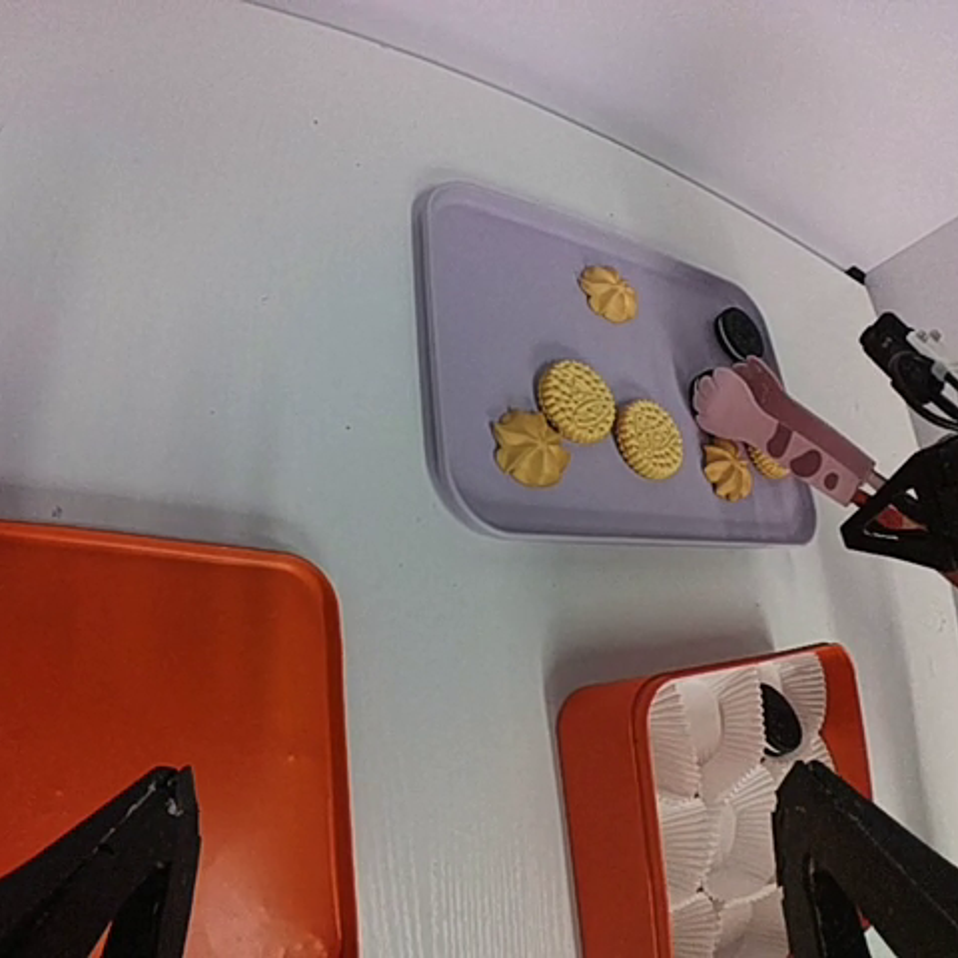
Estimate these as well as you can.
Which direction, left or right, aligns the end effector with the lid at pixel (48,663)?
left
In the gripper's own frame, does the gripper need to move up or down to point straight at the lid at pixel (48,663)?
down
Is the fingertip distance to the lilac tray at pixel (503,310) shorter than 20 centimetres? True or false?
false
